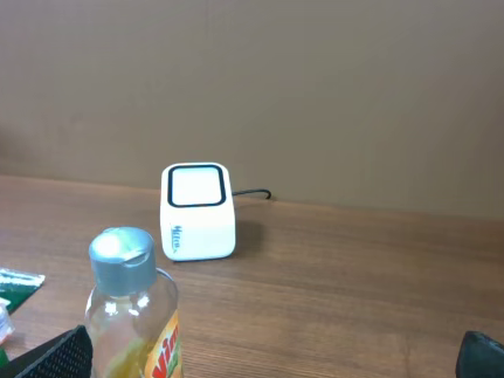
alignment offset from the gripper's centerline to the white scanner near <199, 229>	left by 9.2 cm, down by 14.0 cm
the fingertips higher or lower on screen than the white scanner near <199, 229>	lower
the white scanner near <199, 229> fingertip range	37.2 cm
